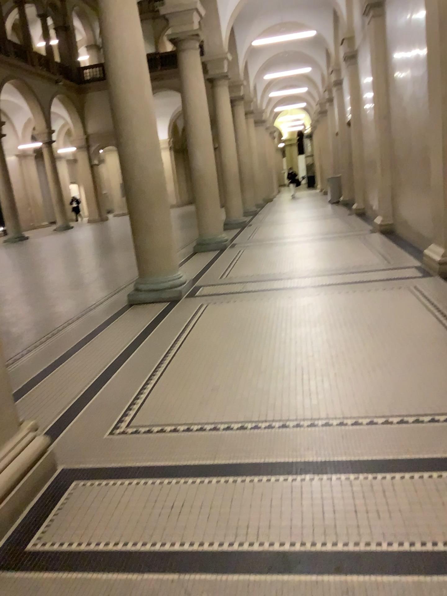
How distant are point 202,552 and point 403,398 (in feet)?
5.46

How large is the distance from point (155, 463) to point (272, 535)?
833 mm

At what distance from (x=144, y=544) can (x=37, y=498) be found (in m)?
0.71

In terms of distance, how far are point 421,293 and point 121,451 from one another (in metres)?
3.32

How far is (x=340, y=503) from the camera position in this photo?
6.90 feet

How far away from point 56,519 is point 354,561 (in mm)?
1304

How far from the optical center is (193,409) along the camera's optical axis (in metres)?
3.16

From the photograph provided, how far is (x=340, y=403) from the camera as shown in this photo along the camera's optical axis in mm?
3041

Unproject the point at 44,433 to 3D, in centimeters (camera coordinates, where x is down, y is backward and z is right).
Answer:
(87, -304, -109)

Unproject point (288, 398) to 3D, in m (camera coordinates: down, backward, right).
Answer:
(0.68, -3.16, 0.42)

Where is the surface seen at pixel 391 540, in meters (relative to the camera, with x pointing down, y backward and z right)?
(0.94, -1.87, 0.64)

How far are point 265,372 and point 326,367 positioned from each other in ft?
1.44

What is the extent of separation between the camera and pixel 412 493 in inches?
82.8

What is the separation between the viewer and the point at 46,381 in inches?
155

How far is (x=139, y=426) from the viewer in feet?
9.90

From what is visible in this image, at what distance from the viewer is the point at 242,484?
7.60ft

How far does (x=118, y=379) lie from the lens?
3.86m

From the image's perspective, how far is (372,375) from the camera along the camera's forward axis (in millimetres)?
3389
